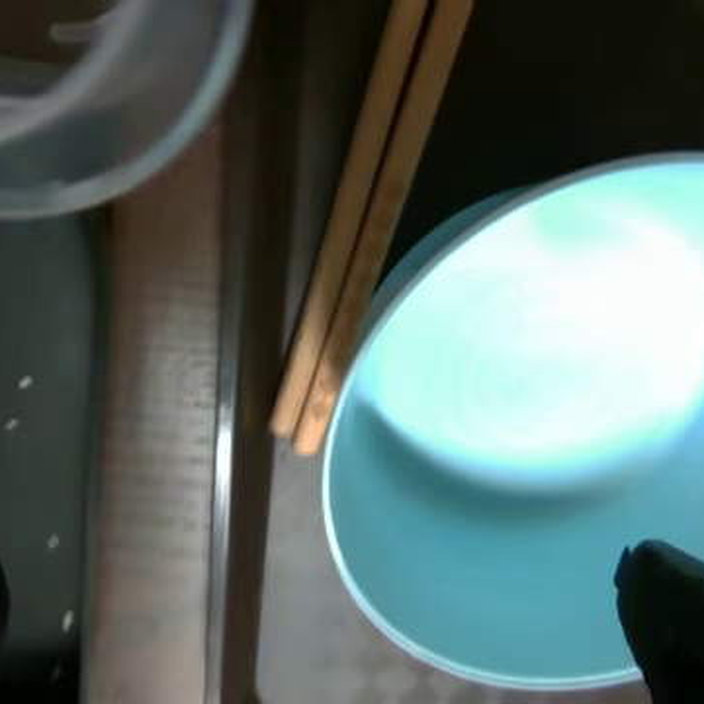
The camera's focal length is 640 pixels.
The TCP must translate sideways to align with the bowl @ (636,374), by 9 centimetres right.
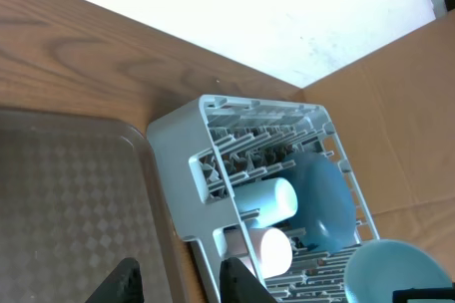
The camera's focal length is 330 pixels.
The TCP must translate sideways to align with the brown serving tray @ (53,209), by 13 centimetres left.
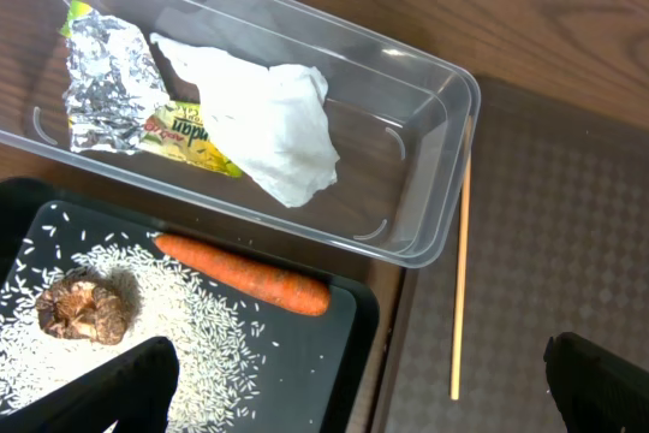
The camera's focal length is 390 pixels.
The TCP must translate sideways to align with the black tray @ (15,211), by 24 centimetres left.
